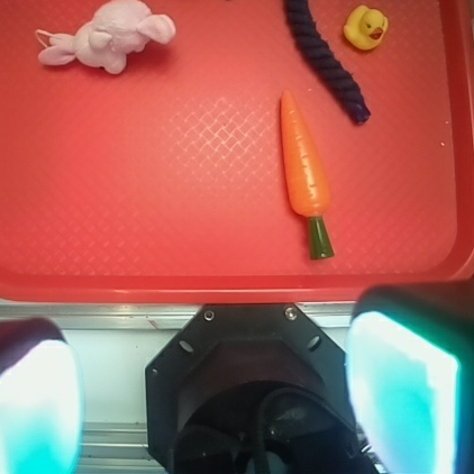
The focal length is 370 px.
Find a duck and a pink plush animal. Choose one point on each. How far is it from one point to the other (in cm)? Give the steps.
Duck: pixel (365, 28), depth ≈ 27.8 cm
Pink plush animal: pixel (108, 37), depth ≈ 25.7 cm
Offset in the image plane ≈ 19.2 cm
Depth offset = 27.8 − 25.7 = 2.1 cm
Total distance = √(offset in the image plane² + depth offset²) = √(19.2² + 2.1²) = 19.3 cm
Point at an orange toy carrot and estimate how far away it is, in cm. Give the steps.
Pixel: (303, 171)
Edge pixels: (291, 96), (318, 258)
Span in the image = √((318 − 291)² + (258 − 96)²) = 164 px
Physical span ≈ 12.4 cm
Depth = focal length × physical span / span in the image = 370 × 12.4 / 164 = 28.0 cm
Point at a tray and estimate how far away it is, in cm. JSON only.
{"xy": [158, 217], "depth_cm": 28.6}
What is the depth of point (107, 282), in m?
0.277
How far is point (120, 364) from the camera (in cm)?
28.3
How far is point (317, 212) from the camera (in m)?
0.269
